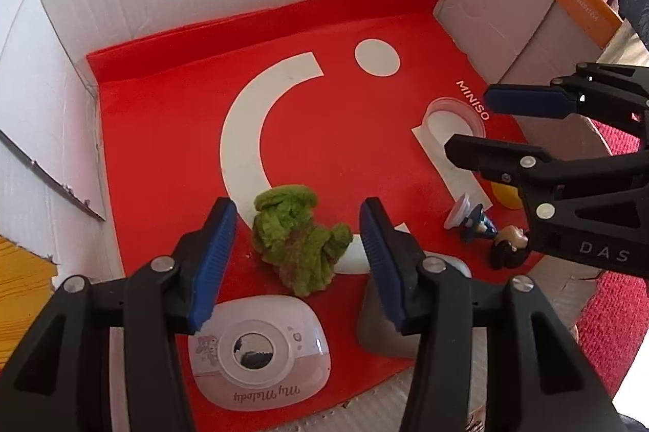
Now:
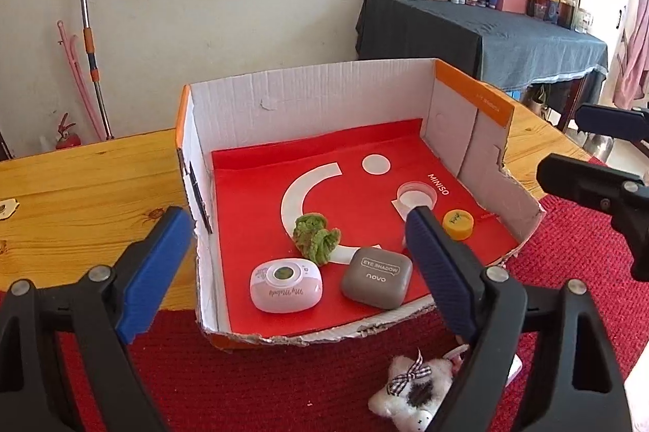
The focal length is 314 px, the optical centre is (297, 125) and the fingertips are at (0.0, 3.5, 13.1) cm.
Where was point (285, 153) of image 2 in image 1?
[222, 39]
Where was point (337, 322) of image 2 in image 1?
[354, 391]
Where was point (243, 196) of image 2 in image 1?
[153, 126]
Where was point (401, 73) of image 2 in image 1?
out of view
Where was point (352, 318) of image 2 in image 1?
[380, 378]
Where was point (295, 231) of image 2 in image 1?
[258, 233]
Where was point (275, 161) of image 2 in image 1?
[206, 55]
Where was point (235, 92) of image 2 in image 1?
out of view
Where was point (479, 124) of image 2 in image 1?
[550, 24]
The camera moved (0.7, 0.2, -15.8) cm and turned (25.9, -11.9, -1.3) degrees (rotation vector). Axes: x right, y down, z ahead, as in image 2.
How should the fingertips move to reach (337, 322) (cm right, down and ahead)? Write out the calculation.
Same point in image 1: (354, 391)
Lens distortion: too large to triangulate
Depth ~ 18.9 cm
Right of the camera ~ 2.8 cm
Down from the camera ~ 13.9 cm
Offset = (right, down, depth) - fingertips = (2.8, 13.9, 18.9) - (0.0, 3.5, 13.1) = (2.8, 10.4, 5.8) cm
Is that point where the fingertips would close? no
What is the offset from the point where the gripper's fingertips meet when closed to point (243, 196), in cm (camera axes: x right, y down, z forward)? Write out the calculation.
Same point in image 1: (153, 126)
Lens distortion: small
Corrected for the turn = (153, 126) rotated by (-25.9, 11.9, 1.3) degrees = (215, 270)
Parallax in y = 270 - 196 = 74 px
Pixels from centre = 270 - 125 = 145 px
Depth = (focal length * move down - pixels from centre * move ahead) / parallax = (314 * 0.2 - 145 * (-15.8)) / 74 = (62.8 - (-2291)) / 74 = 2353.8 / 74 = 31.8 cm
Right of the camera ~ -5.6 cm
Down from the camera ~ 7.4 cm
Offset = (right, down, depth) - fingertips = (-5.6, 7.4, 31.8) - (0.0, 3.5, 13.1) = (-5.6, 3.9, 18.7) cm
Is that point where the fingertips would close? no
